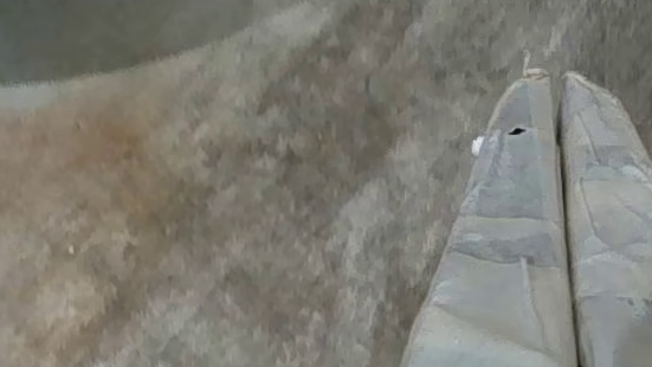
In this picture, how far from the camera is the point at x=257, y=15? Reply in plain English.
I'd estimate 79.1 cm.
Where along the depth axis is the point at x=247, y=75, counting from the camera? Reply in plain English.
About 77.1 cm from the camera.
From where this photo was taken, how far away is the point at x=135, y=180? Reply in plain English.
The point at x=135, y=180 sits about 75.5 cm away.
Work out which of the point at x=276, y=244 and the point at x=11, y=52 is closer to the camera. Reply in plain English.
The point at x=276, y=244 is closer.
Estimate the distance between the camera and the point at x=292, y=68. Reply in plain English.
Looks like 76.5 cm.
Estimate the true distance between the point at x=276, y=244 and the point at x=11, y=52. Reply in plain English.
Roughly 34.1 cm in a straight line.
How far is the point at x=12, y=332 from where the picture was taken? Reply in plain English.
Maybe 73.0 cm.
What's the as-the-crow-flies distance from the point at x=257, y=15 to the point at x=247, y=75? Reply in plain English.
6.6 cm
